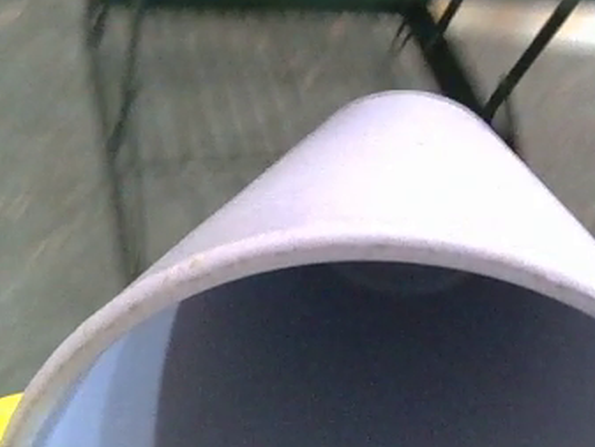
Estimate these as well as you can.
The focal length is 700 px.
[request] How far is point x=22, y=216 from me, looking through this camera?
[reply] 45.7 cm
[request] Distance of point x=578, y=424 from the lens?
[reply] 11.8 cm
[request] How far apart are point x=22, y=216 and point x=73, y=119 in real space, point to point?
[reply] 8.5 cm
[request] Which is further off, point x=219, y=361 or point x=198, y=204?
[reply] point x=198, y=204
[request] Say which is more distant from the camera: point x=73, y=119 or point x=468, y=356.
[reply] point x=73, y=119
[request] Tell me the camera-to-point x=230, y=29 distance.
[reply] 58.1 cm
